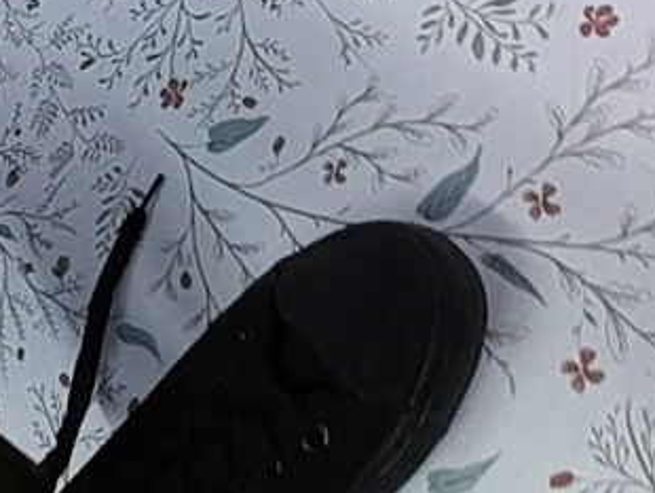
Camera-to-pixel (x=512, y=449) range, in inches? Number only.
8.9
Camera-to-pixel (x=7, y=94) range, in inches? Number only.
16.5
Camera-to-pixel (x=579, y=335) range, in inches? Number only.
9.1
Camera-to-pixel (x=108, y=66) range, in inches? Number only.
15.1
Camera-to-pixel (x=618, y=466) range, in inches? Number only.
8.3
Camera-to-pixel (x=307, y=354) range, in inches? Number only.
8.8
